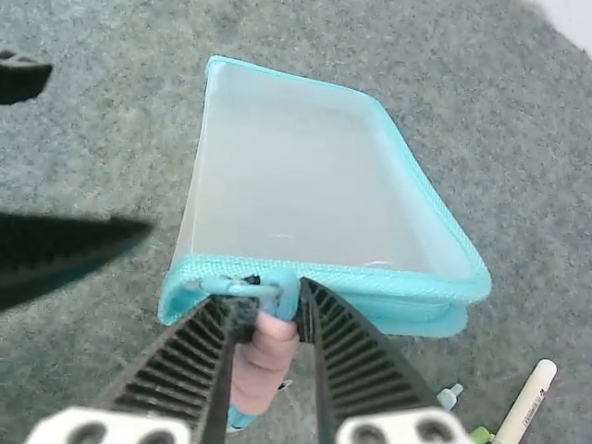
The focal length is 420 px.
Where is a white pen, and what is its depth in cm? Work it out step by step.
Position in the image: (527, 398)
Edges: (516, 399), (536, 411)
Size in the image = sqrt((536 - 516)^2 + (411 - 399)^2) = 23 px
Real size: about 1.5 cm
Depth = focal length * real size / size in the image = 420 * 1.5 / 23 = 27.4 cm
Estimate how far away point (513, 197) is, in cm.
31.2
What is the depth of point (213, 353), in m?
0.099
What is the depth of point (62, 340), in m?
0.259
